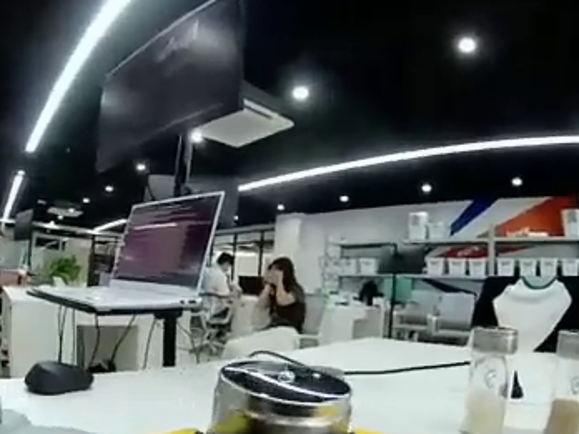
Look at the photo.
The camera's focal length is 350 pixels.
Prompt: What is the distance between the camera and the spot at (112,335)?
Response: Around 198 cm.

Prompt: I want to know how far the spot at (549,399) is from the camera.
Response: Around 37 cm.

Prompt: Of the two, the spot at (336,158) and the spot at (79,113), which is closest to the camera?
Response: The spot at (79,113).

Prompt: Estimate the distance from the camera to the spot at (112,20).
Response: Around 182 cm.

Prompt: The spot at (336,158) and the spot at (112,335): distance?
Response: Around 377 cm.

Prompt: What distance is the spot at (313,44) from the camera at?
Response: Around 270 cm.

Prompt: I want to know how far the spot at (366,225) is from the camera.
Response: Around 577 cm.

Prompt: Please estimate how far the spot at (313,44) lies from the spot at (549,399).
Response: Around 290 cm.

